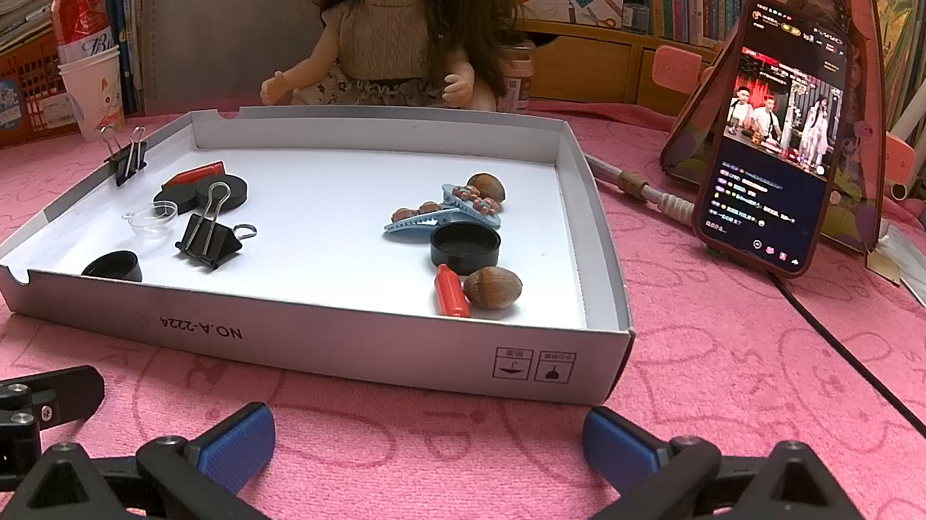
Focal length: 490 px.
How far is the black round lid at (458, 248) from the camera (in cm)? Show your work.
True span ≈ 3.3 cm
Endpoints: (430, 248), (499, 248)
Apparent span = 499 - 430 = 69 px
Depth = focal length × true span / apparent span = 490 × 3.3 / 69 = 23.4 cm
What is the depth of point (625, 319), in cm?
15.3
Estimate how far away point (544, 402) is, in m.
0.169
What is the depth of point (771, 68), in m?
0.216
